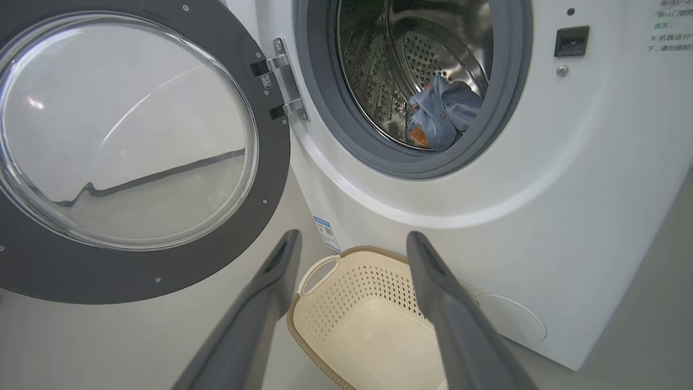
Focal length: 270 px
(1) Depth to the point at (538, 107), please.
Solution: The camera is 23 cm from the point at (538, 107).
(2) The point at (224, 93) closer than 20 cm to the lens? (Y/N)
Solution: N
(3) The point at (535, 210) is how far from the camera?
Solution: Roughly 26 cm.
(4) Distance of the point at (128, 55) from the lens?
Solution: 32 cm or so.
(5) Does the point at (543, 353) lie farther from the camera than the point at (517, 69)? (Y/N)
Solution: Y
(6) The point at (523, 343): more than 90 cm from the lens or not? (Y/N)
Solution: N
